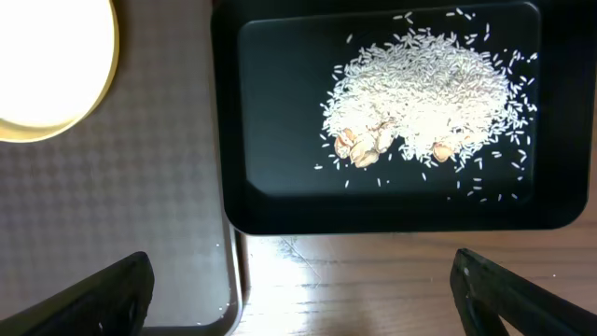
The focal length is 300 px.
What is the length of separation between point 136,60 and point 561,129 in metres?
0.36

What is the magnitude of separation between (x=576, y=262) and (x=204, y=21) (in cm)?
38.8

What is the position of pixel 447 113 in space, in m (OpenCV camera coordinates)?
(0.127, -0.045, 0.253)

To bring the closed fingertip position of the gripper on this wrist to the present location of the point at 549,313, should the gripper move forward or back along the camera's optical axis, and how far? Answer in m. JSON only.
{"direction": "back", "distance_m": 0.036}

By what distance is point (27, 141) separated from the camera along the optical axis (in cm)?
27.1

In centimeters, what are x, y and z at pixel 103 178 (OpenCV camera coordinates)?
(-18.2, 1.1, 28.4)

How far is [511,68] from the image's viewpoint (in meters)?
0.25

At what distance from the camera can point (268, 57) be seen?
260 mm

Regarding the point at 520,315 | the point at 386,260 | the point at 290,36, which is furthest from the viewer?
the point at 386,260

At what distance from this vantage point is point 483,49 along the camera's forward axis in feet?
0.81

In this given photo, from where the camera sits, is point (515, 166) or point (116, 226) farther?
point (116, 226)

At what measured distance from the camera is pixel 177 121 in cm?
27.2

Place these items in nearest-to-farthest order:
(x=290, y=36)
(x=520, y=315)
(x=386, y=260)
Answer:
(x=520, y=315) → (x=290, y=36) → (x=386, y=260)

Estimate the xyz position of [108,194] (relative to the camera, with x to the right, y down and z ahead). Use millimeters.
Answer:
(-178, 26, 285)

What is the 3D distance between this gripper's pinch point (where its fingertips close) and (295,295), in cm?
21.2

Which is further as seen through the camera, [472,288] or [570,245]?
[570,245]

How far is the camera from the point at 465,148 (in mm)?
257

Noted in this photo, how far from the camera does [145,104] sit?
0.894 ft

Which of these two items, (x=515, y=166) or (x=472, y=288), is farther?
(x=515, y=166)

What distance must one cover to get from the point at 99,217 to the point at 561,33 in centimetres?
42.6

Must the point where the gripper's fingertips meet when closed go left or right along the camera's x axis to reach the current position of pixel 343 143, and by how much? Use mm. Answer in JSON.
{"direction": "right", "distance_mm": 42}

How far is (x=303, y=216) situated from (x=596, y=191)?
252 mm

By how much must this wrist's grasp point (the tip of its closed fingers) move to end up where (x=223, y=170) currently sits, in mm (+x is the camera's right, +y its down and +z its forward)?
(-60, -32, 157)

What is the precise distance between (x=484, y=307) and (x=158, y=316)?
0.31 metres

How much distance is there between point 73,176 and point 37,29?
0.445ft

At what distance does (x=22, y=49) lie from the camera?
0.27m

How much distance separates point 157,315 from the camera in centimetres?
29.8
